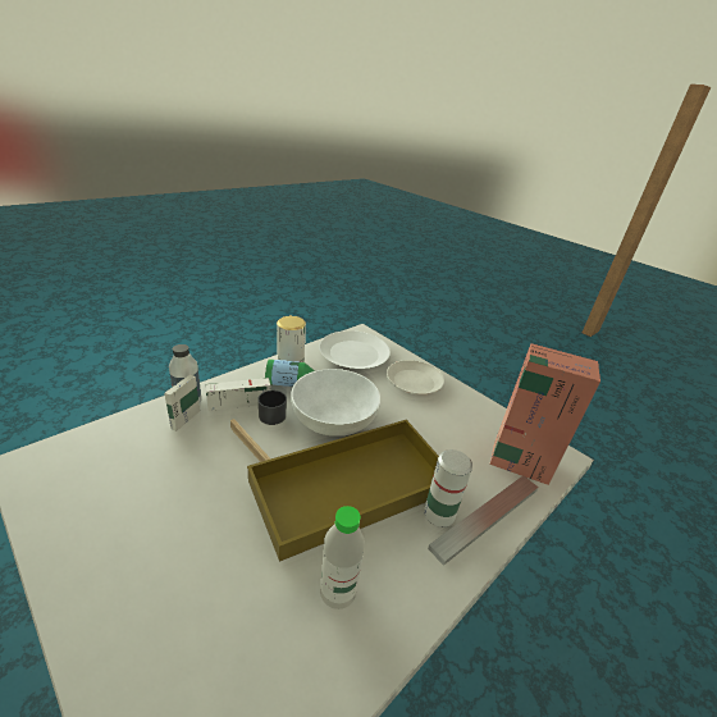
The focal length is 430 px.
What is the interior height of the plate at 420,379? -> About 17 mm
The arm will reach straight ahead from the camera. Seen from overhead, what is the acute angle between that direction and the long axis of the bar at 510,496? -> About 49 deg
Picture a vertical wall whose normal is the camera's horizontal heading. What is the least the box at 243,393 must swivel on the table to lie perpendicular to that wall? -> About 69 deg
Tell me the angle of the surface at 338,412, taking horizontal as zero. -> About 0 deg
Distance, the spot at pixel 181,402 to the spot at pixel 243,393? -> About 126 mm
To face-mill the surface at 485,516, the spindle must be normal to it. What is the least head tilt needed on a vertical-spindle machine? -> About 1 deg
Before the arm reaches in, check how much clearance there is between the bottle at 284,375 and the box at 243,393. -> About 23 mm
